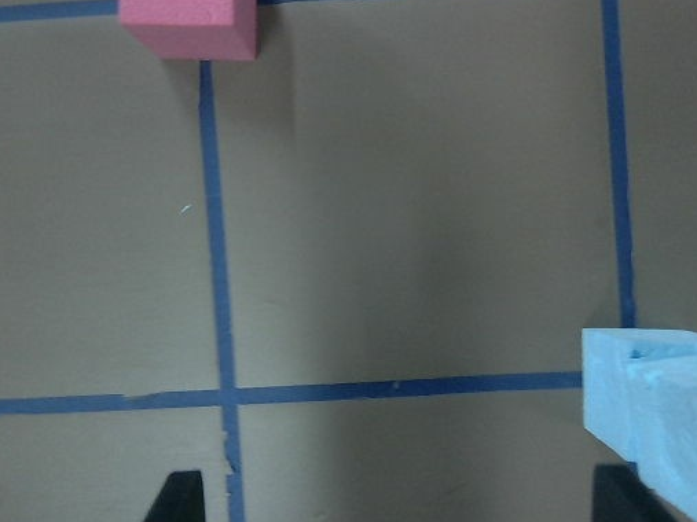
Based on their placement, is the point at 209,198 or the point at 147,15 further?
the point at 209,198

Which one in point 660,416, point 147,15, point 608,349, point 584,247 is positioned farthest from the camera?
point 584,247

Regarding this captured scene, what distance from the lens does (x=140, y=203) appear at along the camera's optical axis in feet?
1.25

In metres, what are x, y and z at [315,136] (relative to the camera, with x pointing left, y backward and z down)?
(0.020, -0.378, -0.074)

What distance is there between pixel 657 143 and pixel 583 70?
6.1 centimetres

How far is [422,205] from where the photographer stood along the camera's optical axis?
1.239 ft

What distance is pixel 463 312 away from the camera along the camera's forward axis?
0.38 meters

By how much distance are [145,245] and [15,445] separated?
0.14m

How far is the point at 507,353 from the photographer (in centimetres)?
37.8

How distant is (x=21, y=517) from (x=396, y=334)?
25.3cm

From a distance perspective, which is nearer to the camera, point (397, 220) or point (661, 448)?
point (661, 448)

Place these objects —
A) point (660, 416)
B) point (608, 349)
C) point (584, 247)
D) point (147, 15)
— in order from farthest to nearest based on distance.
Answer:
1. point (584, 247)
2. point (608, 349)
3. point (147, 15)
4. point (660, 416)

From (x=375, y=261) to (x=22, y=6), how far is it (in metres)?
0.26

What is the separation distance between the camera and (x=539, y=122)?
14.78 inches

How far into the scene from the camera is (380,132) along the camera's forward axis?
1.237 ft

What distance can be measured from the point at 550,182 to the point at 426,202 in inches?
2.90

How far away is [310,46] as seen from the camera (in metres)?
0.38

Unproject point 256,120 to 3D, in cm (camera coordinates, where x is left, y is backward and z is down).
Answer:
(5.5, -37.8, -8.4)

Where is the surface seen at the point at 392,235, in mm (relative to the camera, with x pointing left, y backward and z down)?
(-26, -378, -15)

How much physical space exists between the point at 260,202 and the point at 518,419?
0.20 meters

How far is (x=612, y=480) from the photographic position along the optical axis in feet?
0.45

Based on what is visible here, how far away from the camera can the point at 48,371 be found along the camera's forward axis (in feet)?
1.26

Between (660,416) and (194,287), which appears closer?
(660,416)
